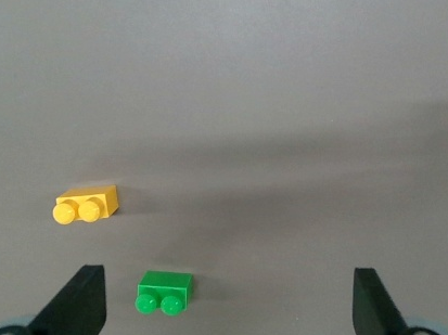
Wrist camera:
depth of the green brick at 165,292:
20.7in
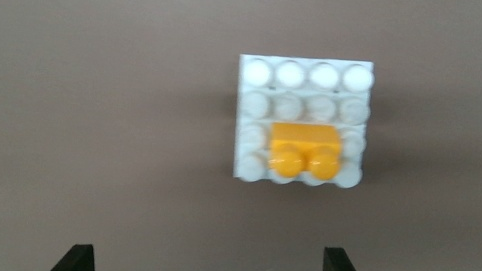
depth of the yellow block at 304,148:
13.8in
